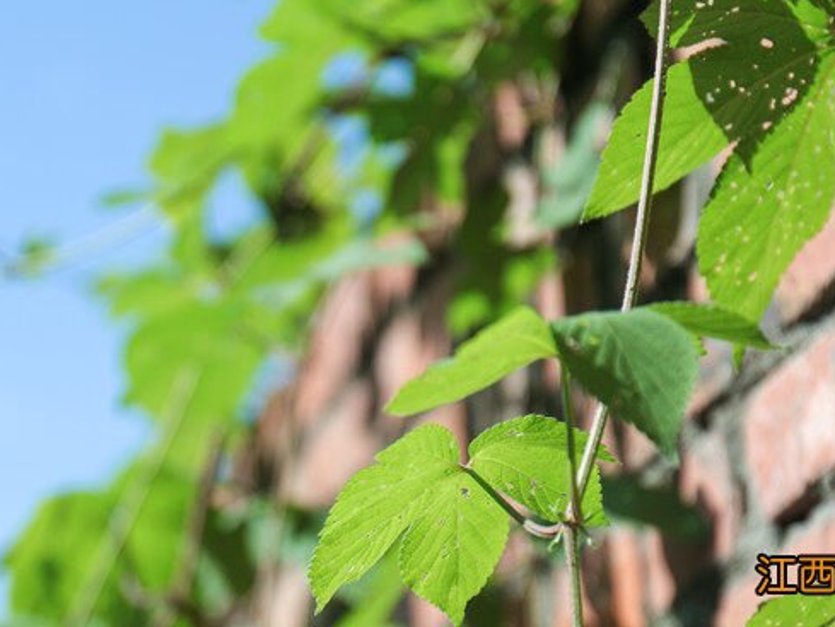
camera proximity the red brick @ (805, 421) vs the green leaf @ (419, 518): green leaf
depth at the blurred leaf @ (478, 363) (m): 0.649
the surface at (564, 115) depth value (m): 1.252
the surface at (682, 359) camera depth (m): 0.617
